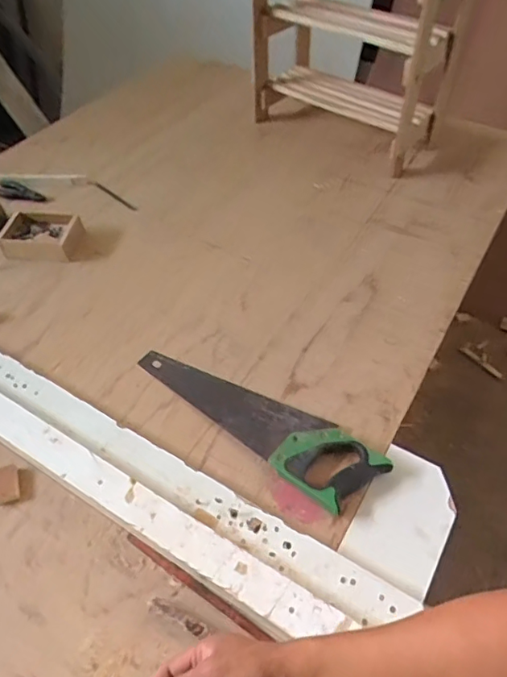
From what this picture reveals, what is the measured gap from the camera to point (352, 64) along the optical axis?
6.248 feet

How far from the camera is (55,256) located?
1.070 metres

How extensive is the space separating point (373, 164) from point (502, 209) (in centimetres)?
34.8

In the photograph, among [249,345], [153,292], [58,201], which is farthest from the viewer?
[58,201]

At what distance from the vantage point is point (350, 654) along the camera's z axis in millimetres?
435

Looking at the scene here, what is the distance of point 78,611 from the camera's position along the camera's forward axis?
64.1cm

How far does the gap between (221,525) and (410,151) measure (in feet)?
3.259

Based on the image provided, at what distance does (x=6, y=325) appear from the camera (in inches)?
37.84

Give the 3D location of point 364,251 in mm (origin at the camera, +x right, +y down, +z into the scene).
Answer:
(227, -179, 1055)

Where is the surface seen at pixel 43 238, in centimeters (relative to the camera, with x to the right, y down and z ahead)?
(-43.9, -20.9, 107.4)

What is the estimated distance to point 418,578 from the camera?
66.0 centimetres

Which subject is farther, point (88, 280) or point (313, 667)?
point (88, 280)

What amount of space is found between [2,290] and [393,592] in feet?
2.831

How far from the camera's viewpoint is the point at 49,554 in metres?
0.685

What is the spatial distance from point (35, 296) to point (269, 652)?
79.5cm

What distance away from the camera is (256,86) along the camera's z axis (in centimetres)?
146.3

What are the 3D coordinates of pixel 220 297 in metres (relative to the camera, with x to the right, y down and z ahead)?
(-0.065, -0.079, 1.003)

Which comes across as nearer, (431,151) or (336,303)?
(336,303)

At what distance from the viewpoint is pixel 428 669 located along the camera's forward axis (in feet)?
1.338

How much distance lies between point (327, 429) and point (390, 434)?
0.097 meters

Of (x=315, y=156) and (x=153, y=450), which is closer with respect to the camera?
(x=153, y=450)

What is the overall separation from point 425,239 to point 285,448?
601 mm

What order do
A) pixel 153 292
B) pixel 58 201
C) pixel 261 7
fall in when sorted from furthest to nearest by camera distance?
pixel 261 7
pixel 58 201
pixel 153 292
